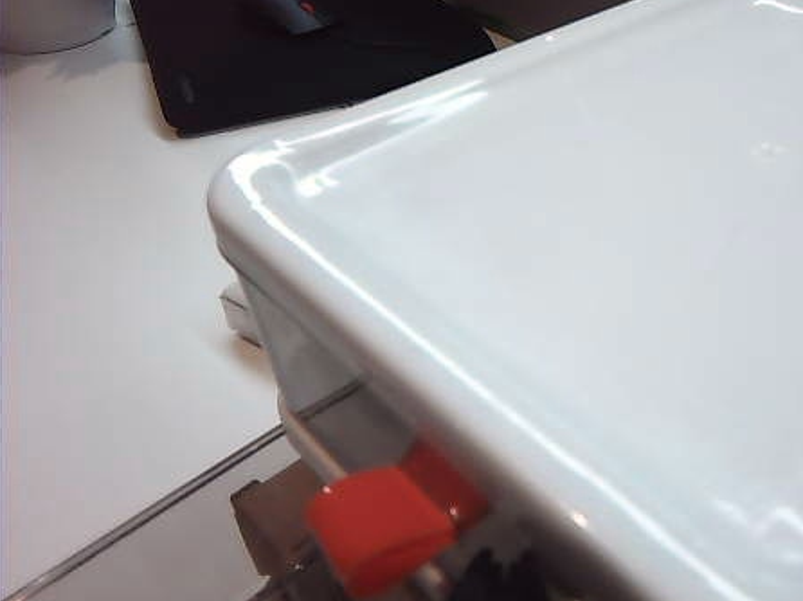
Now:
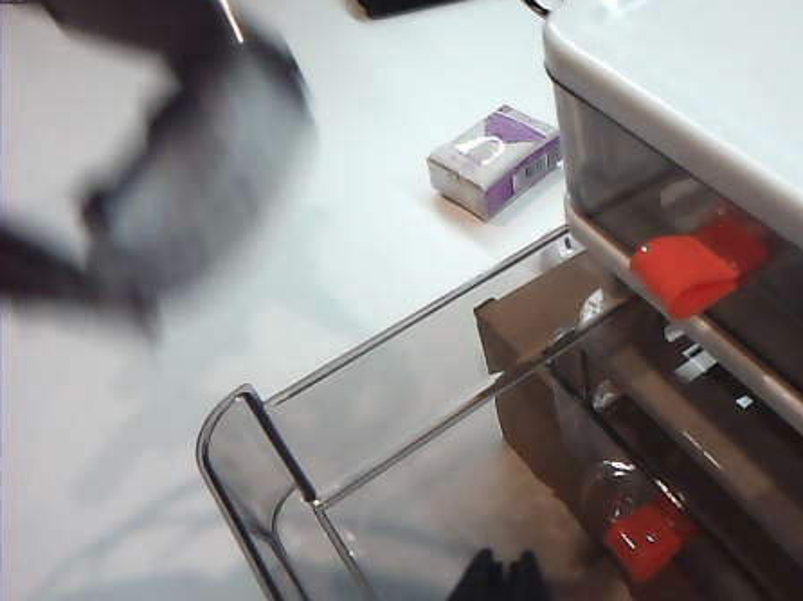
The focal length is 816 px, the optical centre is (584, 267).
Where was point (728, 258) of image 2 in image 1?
[441, 501]
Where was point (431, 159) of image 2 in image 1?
[225, 297]
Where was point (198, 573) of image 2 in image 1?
out of view
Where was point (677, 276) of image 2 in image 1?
[363, 534]
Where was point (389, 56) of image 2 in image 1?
[196, 179]
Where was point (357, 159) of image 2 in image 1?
[143, 297]
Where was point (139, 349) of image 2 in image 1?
out of view
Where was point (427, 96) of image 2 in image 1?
hidden
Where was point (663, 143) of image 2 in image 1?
[344, 348]
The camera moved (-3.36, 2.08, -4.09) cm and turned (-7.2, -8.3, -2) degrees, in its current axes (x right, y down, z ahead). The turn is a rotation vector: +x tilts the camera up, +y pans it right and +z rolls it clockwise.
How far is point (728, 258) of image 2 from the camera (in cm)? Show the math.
Same point in image 1: (441, 501)
Lens distortion: small
Corrected for the turn = (441, 501) rotated by (7.2, 8.3, 2) degrees = (557, 388)
Parallax in x = 557 - 728 = -171 px
Pixels from centre = 557 - 584 = -27 px
Depth = (focal length * move right - pixels from centre * move ahead) / parallax = (816 * (-3.36) - (-27) * (-4.09)) / (-171) = (-2741.76 - 110.43) / (-171) = -2852.19 / (-171) = 16.7 cm
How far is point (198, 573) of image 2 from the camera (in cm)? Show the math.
Same point in image 1: out of view, so can't triangulate
Estimated depth: about 36.5 cm
